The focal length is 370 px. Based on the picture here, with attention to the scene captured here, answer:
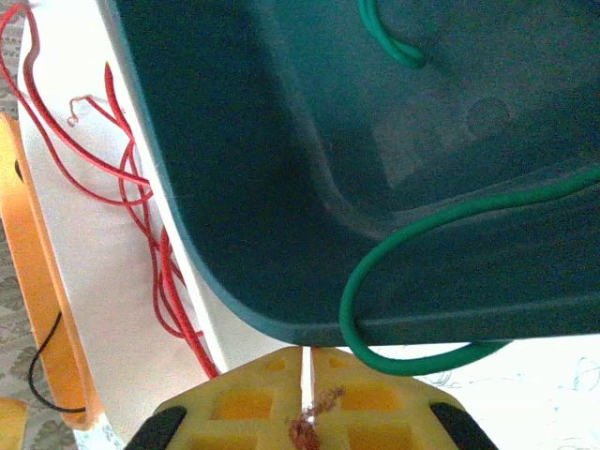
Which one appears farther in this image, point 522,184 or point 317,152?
point 317,152

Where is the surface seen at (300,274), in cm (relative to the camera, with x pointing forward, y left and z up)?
(12.3, 0.1, -1.7)

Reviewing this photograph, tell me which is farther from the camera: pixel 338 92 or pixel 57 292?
pixel 57 292

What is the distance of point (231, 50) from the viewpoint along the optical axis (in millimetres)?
148

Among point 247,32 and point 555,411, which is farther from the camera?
point 247,32

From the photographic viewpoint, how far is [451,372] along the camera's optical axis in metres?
0.13

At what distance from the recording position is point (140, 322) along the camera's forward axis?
0.25 meters

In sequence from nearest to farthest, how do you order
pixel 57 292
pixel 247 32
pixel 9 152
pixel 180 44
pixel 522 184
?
pixel 522 184
pixel 180 44
pixel 247 32
pixel 57 292
pixel 9 152

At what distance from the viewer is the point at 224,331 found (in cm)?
11.8

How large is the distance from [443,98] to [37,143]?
25.6 cm

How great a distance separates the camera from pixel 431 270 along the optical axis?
9.4 centimetres

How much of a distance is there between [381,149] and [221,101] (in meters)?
0.06

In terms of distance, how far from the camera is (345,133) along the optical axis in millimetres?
143

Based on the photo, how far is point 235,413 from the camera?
0.07 metres

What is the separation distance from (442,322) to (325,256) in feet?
0.23

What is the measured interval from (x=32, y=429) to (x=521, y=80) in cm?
87.4

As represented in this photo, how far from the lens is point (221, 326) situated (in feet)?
0.39

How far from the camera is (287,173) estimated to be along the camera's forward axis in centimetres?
14.8

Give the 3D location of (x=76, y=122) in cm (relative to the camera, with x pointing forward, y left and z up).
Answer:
(24.7, 15.4, 7.0)

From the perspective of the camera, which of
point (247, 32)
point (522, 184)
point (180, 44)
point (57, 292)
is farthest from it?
point (57, 292)

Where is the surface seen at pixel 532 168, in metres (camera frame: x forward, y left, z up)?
(0.103, -0.066, 0.016)

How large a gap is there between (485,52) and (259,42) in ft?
0.30

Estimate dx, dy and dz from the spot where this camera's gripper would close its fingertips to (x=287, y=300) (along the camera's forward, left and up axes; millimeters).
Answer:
(13, 6, 14)

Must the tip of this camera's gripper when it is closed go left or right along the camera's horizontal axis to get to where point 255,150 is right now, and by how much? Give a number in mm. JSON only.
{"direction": "left", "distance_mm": 19}

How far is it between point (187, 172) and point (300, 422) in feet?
0.29

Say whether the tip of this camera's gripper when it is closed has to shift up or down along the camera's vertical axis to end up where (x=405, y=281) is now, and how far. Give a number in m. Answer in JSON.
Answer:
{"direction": "up", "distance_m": 0.021}

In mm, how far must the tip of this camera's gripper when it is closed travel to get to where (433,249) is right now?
49
